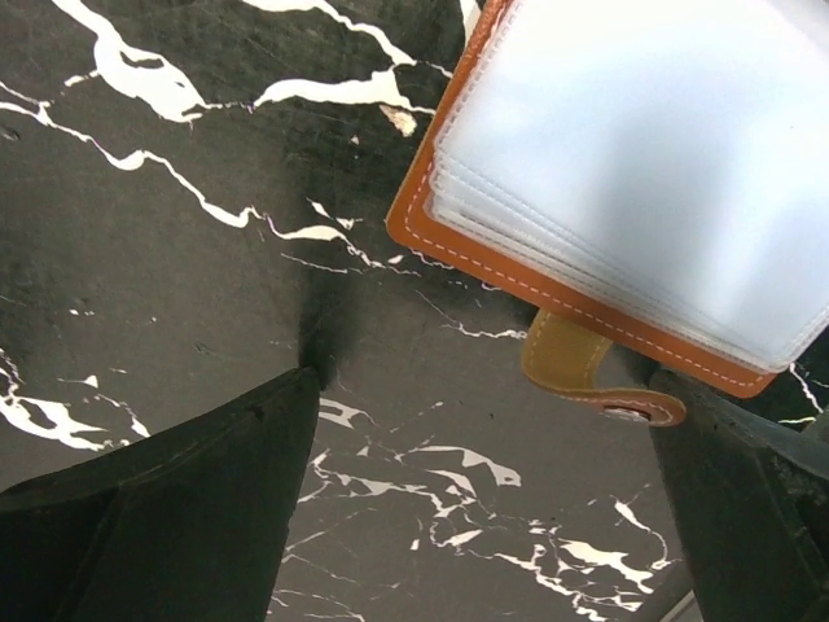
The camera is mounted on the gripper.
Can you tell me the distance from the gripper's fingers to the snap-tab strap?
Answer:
0.026 m
